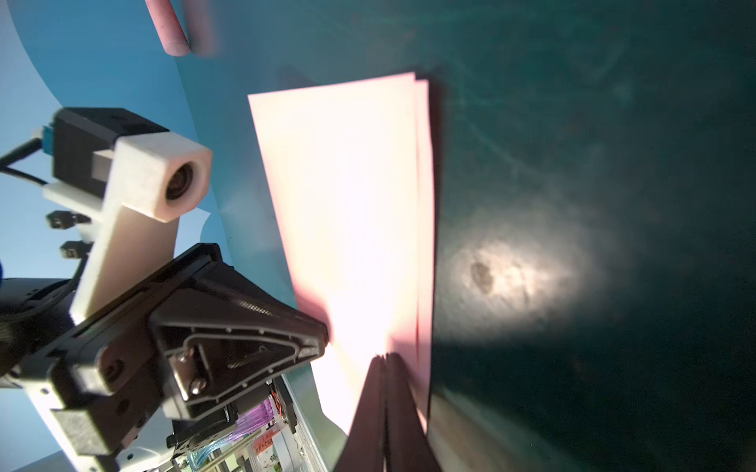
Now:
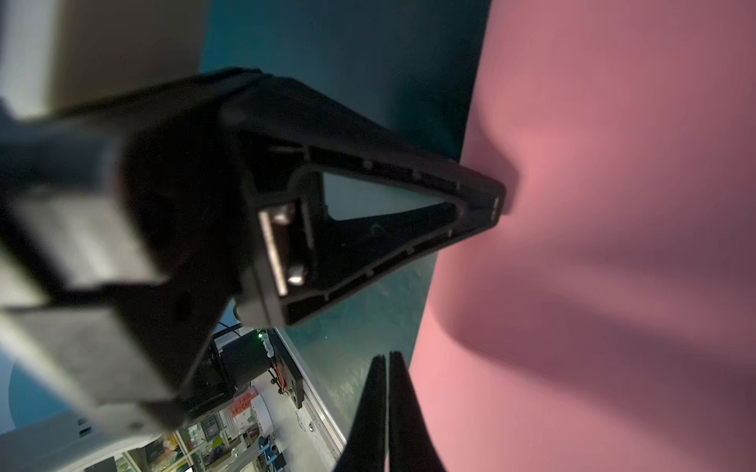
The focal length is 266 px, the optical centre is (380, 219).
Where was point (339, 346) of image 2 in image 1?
hidden
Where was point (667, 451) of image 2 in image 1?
hidden
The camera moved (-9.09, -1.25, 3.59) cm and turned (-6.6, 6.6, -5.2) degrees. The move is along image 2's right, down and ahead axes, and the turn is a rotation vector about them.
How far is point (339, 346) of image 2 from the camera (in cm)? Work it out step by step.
Match in image 1: hidden, so can't triangulate
Depth by eye: about 23.1 cm
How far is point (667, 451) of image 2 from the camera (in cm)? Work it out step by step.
Match in image 1: hidden, so can't triangulate
Depth by eye: about 7.3 cm
